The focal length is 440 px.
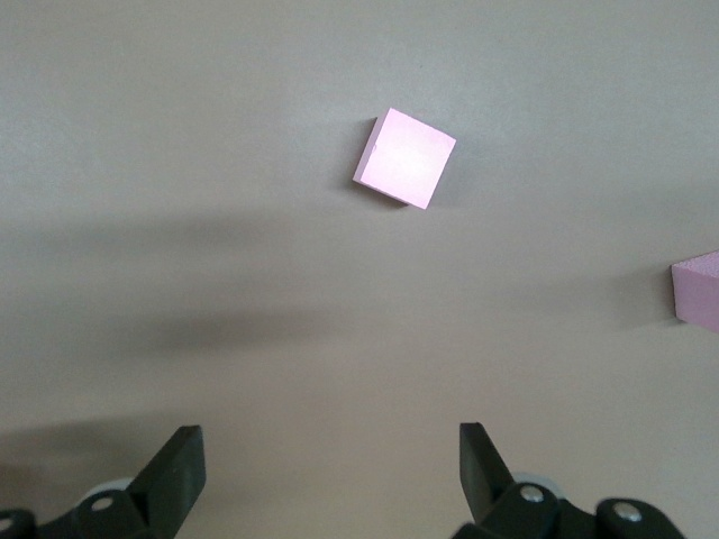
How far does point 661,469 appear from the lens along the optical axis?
512 mm

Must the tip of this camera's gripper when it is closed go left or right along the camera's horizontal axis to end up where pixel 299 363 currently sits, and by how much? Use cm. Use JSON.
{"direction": "left", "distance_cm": 5.1}

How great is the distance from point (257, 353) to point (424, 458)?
0.706ft

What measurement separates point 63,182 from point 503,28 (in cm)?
40.8

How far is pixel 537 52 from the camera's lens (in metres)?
0.390

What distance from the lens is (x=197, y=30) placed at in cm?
35.7

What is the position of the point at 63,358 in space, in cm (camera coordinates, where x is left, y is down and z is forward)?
(28.1, 8.2, 40.5)

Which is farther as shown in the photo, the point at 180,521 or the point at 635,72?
the point at 635,72

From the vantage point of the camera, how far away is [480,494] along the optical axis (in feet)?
0.406

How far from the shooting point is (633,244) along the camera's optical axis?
443mm

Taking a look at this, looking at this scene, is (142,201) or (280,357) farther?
(280,357)

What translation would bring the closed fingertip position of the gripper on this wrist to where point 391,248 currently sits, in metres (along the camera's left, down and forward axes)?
(-0.039, -0.081, 0.252)

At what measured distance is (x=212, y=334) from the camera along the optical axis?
41.5 cm

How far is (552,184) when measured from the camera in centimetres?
41.9

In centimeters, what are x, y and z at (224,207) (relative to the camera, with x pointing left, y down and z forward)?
(12.4, -5.8, 39.0)

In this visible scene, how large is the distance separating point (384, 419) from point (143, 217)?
30.7cm

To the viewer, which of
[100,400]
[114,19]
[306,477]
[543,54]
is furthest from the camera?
[306,477]

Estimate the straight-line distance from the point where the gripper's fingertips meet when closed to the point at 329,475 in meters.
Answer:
0.340

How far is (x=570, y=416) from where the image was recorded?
480 millimetres

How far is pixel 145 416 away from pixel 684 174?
0.589 metres

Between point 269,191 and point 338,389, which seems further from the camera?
point 338,389

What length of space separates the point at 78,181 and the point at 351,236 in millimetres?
242

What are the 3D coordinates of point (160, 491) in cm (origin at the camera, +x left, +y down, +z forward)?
(5.4, 5.9, 11.6)

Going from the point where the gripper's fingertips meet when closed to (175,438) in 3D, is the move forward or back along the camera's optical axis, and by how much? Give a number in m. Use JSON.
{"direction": "back", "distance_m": 0.030}

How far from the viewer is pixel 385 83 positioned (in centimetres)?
38.2

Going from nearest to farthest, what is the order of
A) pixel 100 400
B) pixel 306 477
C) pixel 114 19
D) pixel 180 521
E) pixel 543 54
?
pixel 180 521, pixel 114 19, pixel 543 54, pixel 100 400, pixel 306 477

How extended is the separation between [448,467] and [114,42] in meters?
0.518
